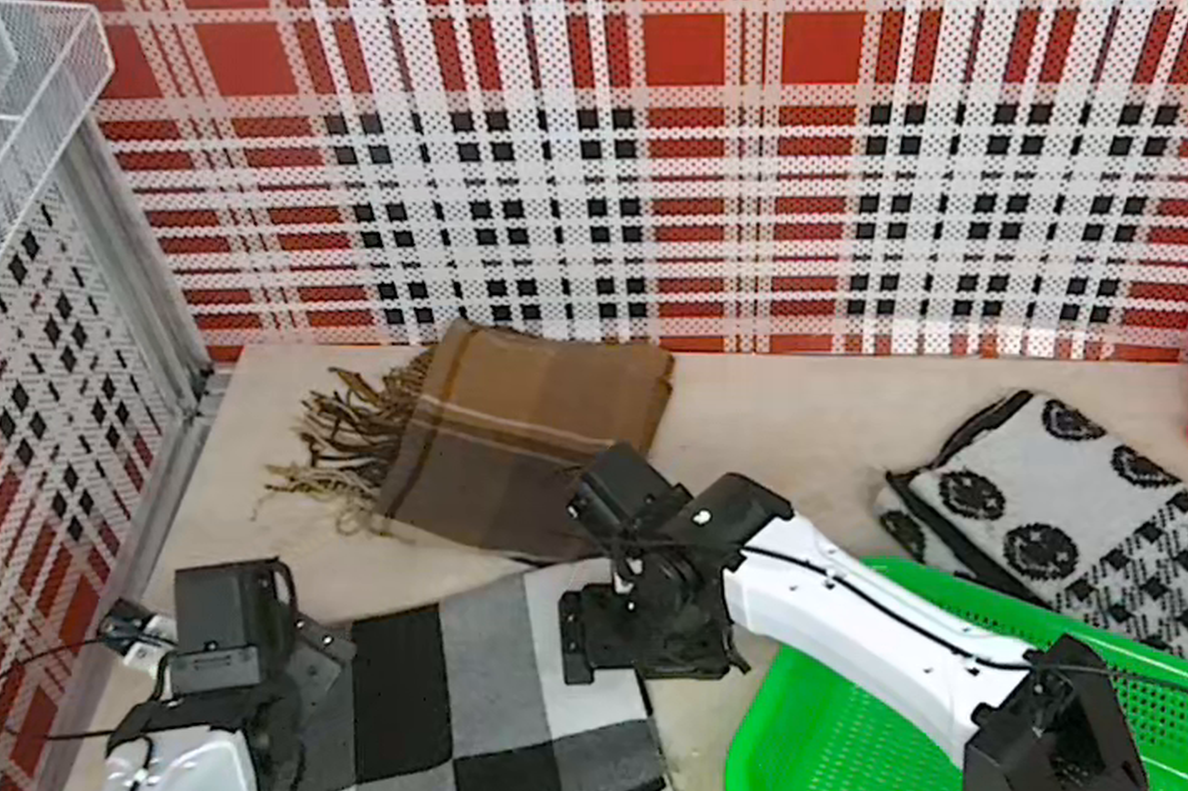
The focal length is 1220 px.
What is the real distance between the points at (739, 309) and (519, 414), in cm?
25.5
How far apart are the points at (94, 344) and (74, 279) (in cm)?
6.3
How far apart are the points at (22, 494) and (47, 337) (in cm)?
14.0
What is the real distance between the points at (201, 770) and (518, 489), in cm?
54.1
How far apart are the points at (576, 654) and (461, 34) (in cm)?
51.3
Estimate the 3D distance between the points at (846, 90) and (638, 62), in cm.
18.0
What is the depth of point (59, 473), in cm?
105.6
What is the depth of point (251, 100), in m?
1.047
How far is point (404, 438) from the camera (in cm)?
114.5
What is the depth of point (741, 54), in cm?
102.1
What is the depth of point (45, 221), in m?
1.045
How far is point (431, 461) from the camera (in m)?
1.130
